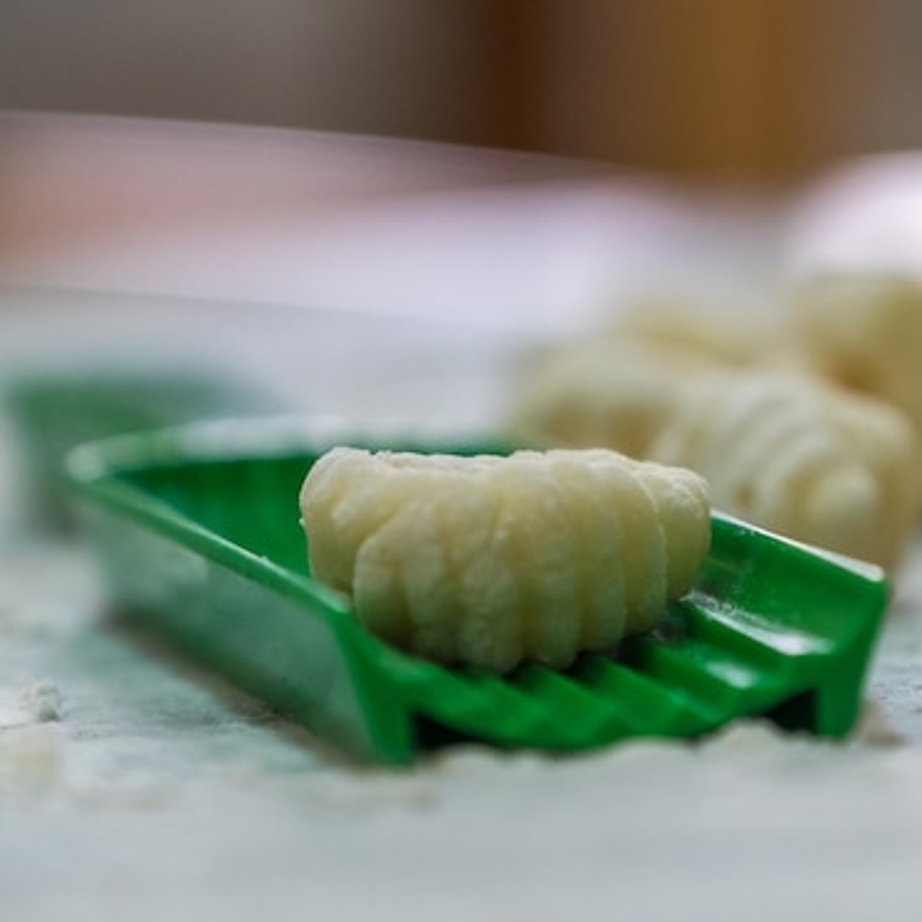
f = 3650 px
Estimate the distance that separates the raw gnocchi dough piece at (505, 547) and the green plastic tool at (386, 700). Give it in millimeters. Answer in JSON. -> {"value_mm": 14}
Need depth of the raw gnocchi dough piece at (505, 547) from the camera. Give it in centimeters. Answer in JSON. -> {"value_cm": 26.6}
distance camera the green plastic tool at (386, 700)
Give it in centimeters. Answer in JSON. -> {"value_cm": 26.1}
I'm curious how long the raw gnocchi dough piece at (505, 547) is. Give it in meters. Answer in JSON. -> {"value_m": 0.029}
